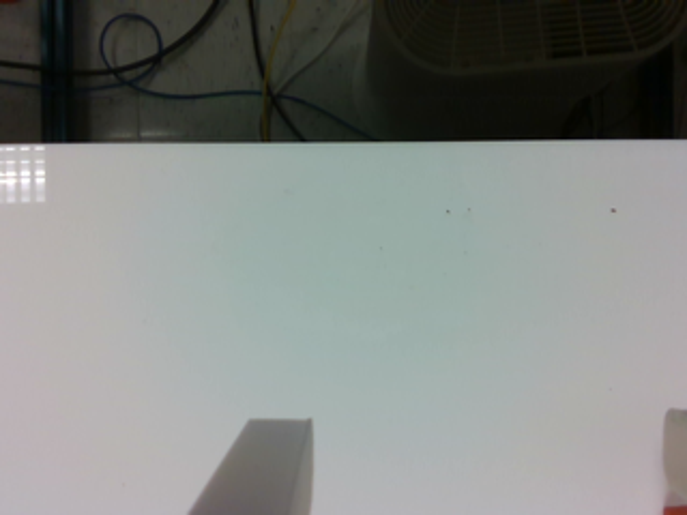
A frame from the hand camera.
[INFO] depth of the surface at (359, 312): 32.0cm.
[INFO] pixel of the worktop: (355, 312)
